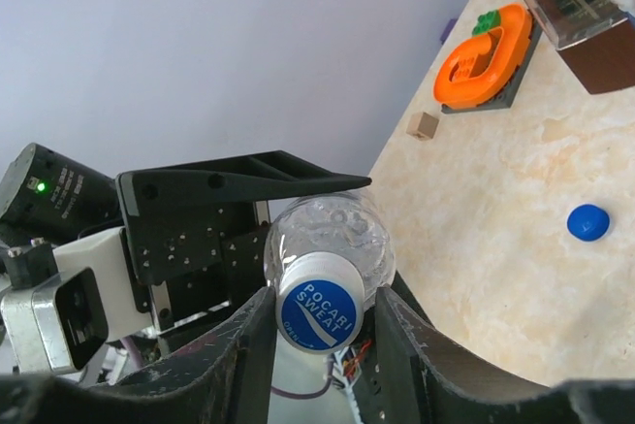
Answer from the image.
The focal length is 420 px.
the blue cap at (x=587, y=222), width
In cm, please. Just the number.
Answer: 2.8
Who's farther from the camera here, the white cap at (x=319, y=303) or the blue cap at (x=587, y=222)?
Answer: blue cap
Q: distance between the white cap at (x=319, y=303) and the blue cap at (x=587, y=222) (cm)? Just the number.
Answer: 29.7
